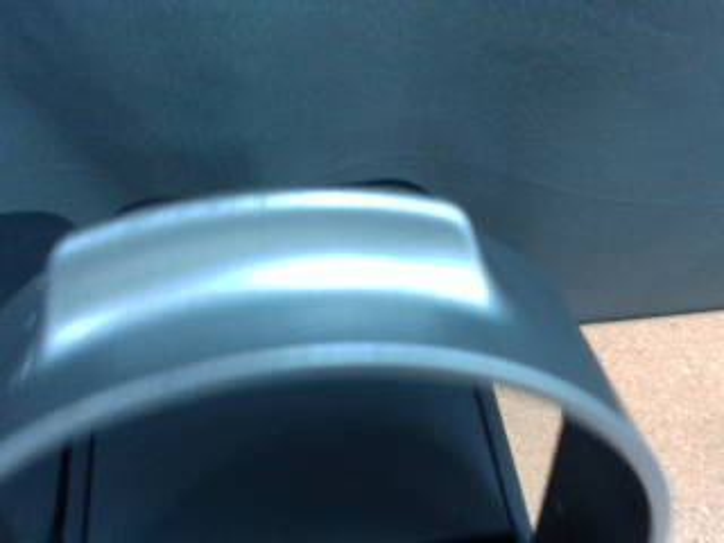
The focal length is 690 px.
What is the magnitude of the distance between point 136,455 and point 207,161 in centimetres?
21.2

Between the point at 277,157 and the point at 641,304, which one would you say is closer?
the point at 277,157

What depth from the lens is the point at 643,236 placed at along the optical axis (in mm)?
456

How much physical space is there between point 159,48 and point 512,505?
239mm

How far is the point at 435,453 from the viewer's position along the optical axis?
0.192 m

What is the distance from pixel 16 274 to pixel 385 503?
0.442 feet

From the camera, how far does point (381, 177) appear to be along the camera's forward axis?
0.424 meters

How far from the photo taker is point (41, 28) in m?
0.298

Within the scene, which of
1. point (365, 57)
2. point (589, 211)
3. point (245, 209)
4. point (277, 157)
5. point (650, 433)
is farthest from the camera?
point (650, 433)

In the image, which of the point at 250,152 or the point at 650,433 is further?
the point at 650,433

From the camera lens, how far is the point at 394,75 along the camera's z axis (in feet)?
1.155

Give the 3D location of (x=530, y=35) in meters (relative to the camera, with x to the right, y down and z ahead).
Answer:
(0.073, -0.110, 0.325)

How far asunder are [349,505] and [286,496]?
17mm

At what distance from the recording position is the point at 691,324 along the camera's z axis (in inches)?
22.96

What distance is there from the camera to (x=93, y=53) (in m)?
0.308

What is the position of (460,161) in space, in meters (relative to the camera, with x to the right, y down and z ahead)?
(0.052, -0.065, 0.413)

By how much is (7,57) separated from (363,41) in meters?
0.159

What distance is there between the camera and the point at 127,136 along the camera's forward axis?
35.4 cm

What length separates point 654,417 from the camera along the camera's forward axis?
1.751ft

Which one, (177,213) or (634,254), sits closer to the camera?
(177,213)

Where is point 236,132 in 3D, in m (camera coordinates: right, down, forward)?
(-0.070, -0.071, 0.355)

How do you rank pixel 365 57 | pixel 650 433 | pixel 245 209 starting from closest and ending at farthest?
pixel 245 209 → pixel 365 57 → pixel 650 433

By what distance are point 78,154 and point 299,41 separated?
0.141 m
